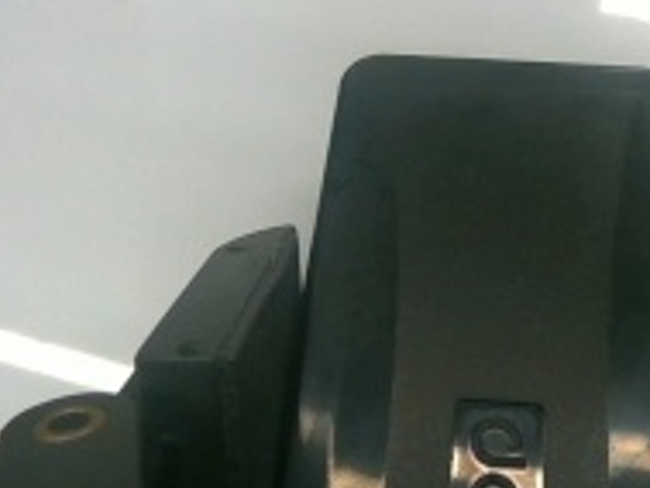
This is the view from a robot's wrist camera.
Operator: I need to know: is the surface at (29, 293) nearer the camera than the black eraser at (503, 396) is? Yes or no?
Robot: No.
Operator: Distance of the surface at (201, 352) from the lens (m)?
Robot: Roughly 0.072 m.
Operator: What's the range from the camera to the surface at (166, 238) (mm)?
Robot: Roughly 141 mm.
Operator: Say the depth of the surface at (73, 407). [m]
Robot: Roughly 0.074 m.
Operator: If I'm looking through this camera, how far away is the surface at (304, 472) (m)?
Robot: Roughly 0.080 m.
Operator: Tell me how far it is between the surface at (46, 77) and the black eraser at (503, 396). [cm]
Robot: Roughly 12.2 cm.
